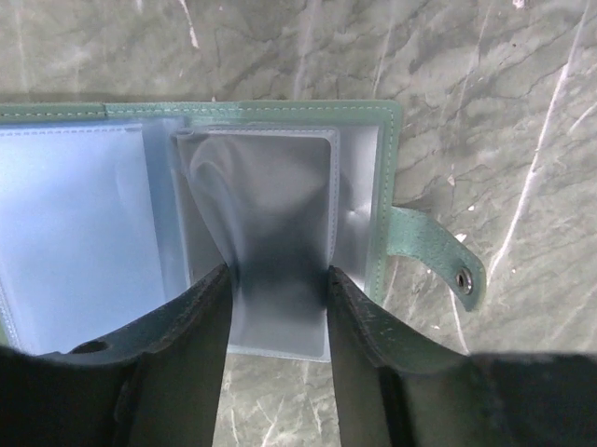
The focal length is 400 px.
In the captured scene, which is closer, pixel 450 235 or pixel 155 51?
pixel 155 51

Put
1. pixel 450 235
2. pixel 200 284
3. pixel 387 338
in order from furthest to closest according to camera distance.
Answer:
pixel 450 235 > pixel 200 284 > pixel 387 338

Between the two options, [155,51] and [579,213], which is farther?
[579,213]

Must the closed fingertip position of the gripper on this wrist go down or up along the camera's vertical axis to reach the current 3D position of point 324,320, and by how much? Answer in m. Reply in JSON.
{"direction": "down", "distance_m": 0.018}

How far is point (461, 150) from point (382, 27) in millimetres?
58

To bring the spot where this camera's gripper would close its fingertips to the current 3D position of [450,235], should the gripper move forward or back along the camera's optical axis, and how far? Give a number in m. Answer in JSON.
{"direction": "forward", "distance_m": 0.025}

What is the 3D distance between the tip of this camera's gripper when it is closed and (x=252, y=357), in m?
0.06

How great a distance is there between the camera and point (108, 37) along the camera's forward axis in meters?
0.12

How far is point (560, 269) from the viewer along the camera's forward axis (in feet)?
0.65

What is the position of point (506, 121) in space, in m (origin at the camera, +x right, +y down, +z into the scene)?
(0.084, -0.041, 0.162)

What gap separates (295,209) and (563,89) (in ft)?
0.40

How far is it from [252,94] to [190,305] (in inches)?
3.02

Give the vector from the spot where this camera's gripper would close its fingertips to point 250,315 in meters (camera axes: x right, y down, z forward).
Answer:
(-0.011, 0.016, 0.001)

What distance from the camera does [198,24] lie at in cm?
12.9

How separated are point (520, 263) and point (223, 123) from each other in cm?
15.1

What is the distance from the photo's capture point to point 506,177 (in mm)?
171

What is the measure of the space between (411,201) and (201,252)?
0.09m

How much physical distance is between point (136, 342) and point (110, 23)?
100 millimetres

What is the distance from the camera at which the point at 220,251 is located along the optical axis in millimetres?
142

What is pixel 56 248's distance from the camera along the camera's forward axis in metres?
0.14

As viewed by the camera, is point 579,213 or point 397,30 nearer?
point 397,30

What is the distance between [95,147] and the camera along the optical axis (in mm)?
126

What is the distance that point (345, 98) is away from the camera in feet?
0.48

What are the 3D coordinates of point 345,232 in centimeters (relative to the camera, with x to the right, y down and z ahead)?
(1.8, 0.4, 15.8)

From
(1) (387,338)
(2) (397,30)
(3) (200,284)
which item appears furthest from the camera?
(2) (397,30)

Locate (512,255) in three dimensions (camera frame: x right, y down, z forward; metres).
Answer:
(0.100, 0.015, 0.188)

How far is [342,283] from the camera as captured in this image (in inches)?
4.70
